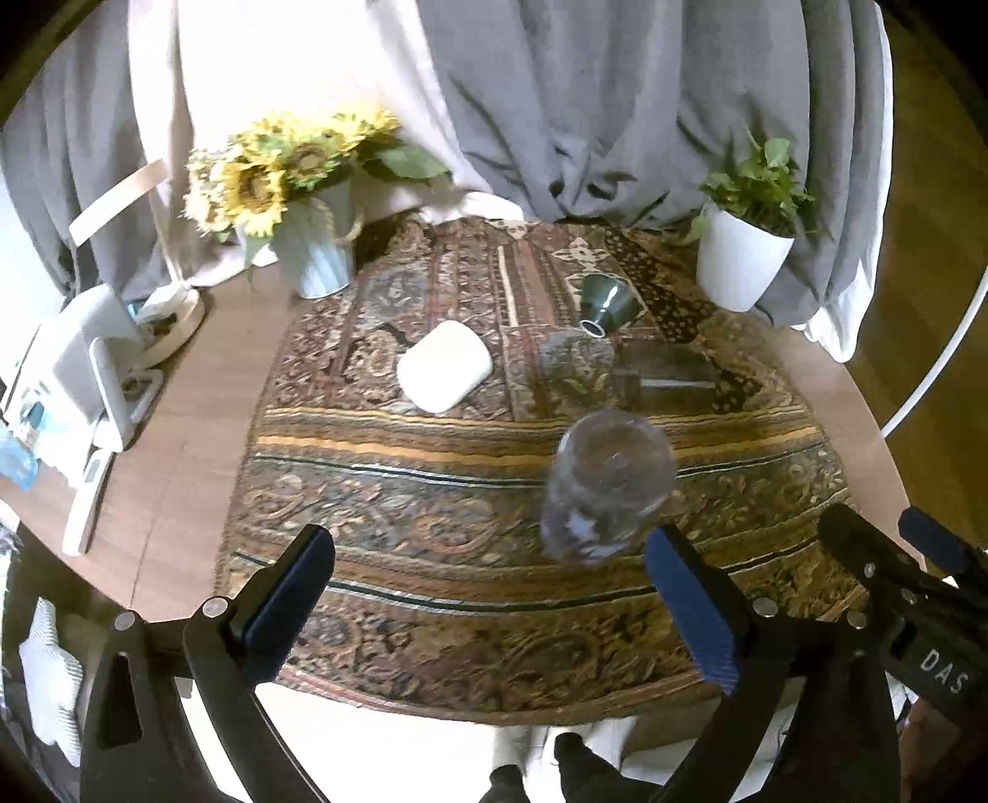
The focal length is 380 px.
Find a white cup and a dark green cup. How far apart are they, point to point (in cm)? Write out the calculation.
White cup: pixel (445, 365), depth ≈ 32.7 cm
Dark green cup: pixel (602, 303), depth ≈ 39.8 cm
Difference in the image plane ≈ 18.4 cm
Depth difference = 39.8 − 32.7 = 7.1 cm
Distance = √(difference in the image plane² + depth difference²) = √(18.4² + 7.1²) = 19.7 cm
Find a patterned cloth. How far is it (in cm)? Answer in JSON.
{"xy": [433, 495], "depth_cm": 30.9}
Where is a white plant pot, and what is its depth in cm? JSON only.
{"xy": [741, 266], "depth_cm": 41.0}
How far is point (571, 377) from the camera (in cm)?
38.7
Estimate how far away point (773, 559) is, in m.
0.256
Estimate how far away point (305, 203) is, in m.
0.355
